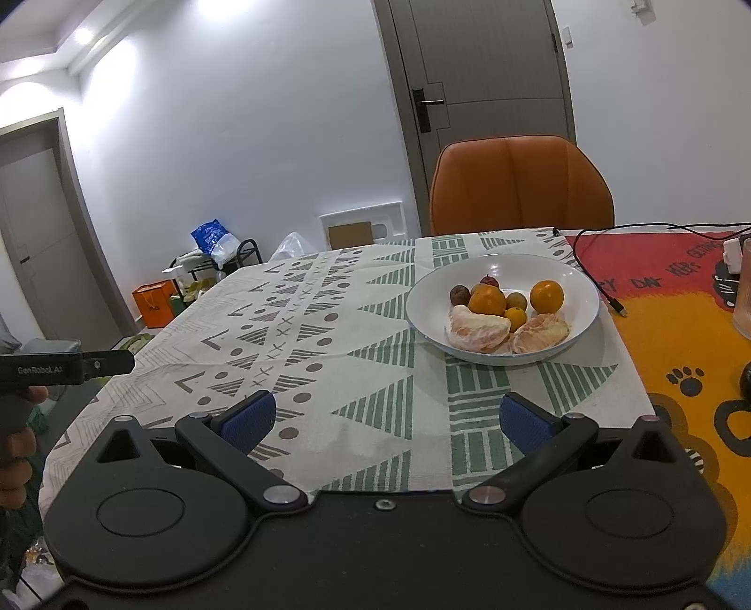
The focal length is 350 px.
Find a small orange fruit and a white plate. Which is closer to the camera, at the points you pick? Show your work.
Small orange fruit: at (488, 301), depth: about 33.7 cm
White plate: at (517, 272), depth: about 40.3 cm
Comparison: 33.7 < 40.3
Closer: small orange fruit
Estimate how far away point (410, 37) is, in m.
1.330
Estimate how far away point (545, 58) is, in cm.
126.7
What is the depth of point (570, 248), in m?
0.461
